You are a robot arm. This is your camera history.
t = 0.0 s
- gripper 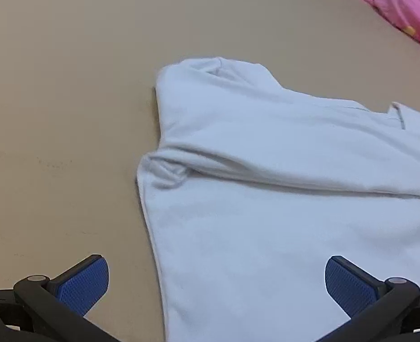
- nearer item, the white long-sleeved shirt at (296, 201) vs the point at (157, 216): the point at (157, 216)
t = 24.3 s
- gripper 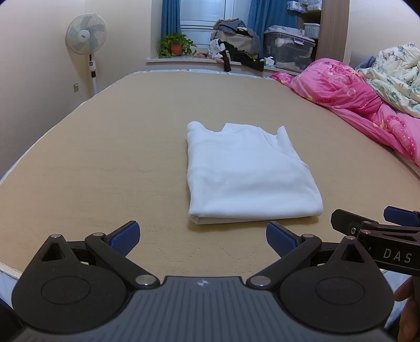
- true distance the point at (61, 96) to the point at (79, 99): 29.7 centimeters
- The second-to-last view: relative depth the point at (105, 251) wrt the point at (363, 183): -8.3 centimeters
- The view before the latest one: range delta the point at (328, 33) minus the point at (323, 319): 47.6 centimeters
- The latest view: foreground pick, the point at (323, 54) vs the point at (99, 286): the point at (99, 286)
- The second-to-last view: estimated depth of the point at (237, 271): 23.3 centimeters
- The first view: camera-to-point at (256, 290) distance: 22.4 centimeters
